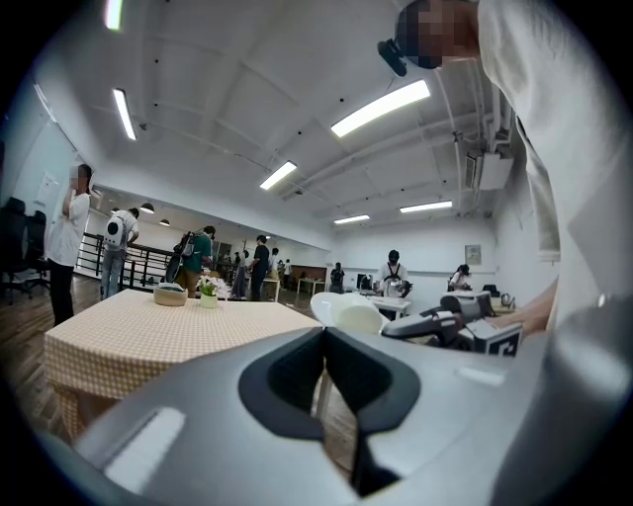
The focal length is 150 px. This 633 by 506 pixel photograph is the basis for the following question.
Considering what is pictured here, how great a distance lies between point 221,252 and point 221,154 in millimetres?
3457

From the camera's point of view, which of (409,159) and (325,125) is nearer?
(325,125)

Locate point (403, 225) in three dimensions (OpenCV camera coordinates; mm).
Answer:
(2796, -940, 4629)

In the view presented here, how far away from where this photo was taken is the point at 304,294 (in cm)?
578.5

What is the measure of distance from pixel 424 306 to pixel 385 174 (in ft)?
12.622

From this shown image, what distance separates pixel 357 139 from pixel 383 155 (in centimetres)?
57.9

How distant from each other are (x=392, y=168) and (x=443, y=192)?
1597 mm

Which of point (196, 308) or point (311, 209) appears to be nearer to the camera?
point (196, 308)

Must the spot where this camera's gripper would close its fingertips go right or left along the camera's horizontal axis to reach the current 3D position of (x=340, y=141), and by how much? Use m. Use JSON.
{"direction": "right", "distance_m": 0.393}

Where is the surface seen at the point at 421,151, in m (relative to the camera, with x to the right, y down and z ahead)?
(1.973, -1.984, 2.235)

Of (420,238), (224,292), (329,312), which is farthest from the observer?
(420,238)

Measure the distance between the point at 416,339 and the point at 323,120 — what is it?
307.1 cm

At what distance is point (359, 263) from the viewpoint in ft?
17.590

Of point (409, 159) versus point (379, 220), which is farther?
point (379, 220)

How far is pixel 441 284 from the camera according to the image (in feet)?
11.833

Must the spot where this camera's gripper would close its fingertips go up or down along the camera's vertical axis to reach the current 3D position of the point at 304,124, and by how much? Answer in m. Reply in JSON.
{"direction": "up", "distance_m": 2.434}

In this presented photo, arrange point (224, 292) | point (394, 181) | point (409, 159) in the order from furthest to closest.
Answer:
point (394, 181), point (409, 159), point (224, 292)

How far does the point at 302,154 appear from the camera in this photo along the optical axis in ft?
9.753

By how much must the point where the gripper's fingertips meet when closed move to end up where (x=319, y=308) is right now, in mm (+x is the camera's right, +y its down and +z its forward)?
(-8, 38, 127)

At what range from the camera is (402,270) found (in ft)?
8.052

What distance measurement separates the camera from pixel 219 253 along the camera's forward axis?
4988 mm

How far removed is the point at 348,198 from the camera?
4280 millimetres

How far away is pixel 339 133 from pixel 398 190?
8.471 feet

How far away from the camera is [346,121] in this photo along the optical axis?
4.667ft

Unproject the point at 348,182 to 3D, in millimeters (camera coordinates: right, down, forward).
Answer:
(735, -1841, 3602)

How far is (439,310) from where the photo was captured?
19.7cm

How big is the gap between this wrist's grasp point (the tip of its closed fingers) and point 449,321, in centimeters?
18.9
